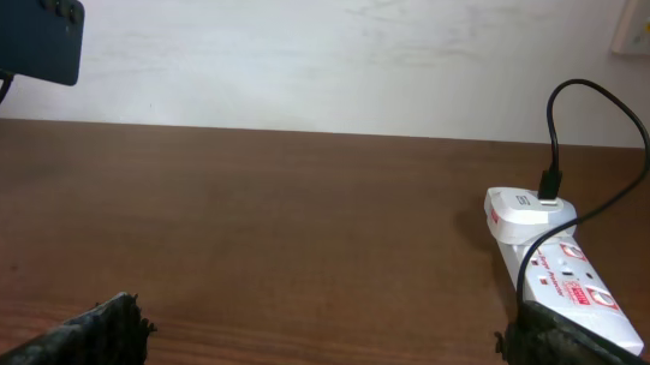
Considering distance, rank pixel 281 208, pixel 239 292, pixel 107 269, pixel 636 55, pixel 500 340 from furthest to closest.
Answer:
pixel 636 55 → pixel 281 208 → pixel 107 269 → pixel 239 292 → pixel 500 340

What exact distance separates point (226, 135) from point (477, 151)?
0.39m

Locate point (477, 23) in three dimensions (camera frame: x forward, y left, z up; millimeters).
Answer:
(533, -213, 222)

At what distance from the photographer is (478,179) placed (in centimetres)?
50.2

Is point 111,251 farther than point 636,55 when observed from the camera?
No

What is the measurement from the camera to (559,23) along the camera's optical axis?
1.715 ft

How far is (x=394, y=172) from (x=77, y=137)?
49.7 centimetres

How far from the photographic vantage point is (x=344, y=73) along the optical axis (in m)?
0.59

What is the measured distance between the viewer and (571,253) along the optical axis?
0.34m

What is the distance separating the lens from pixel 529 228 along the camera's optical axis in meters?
0.34

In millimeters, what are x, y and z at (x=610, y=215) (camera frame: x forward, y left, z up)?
(432, -322, -37)

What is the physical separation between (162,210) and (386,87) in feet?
1.18

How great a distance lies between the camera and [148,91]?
2.073ft

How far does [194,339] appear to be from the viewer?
29.2cm

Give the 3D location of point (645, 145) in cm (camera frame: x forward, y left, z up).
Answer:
(57.4, -48.3, 5.5)

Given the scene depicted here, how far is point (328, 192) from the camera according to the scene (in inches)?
18.65

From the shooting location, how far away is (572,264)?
32.3 centimetres

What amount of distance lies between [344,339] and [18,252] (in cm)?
32.3

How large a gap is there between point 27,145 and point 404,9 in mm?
593

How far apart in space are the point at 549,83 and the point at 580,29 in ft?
0.26

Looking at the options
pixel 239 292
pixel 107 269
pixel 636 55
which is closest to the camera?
pixel 239 292

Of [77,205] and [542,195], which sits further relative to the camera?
[77,205]

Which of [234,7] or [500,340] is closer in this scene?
[500,340]
